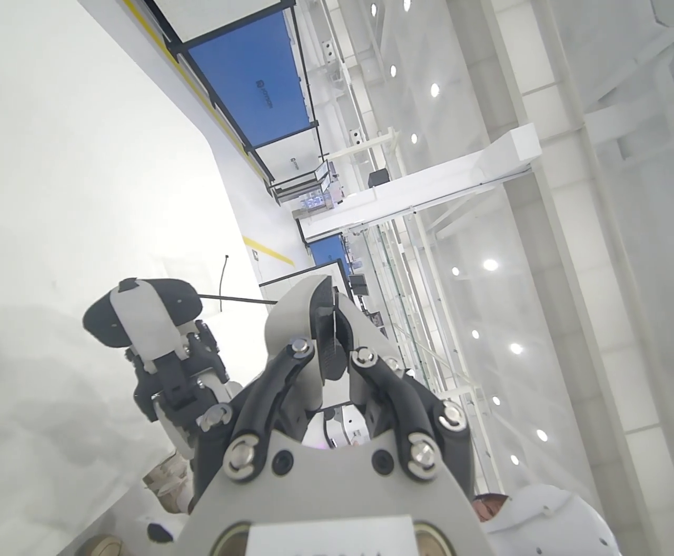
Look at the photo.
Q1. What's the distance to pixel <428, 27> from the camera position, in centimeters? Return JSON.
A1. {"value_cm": 290.8}

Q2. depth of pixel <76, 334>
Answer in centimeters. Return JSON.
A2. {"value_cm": 19.3}

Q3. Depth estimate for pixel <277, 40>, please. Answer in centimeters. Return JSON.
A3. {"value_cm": 162.6}

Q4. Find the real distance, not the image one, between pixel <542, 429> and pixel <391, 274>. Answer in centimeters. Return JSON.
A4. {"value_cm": 319.7}

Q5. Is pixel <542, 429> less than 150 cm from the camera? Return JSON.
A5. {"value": false}

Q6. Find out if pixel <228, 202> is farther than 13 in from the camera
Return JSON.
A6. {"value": true}

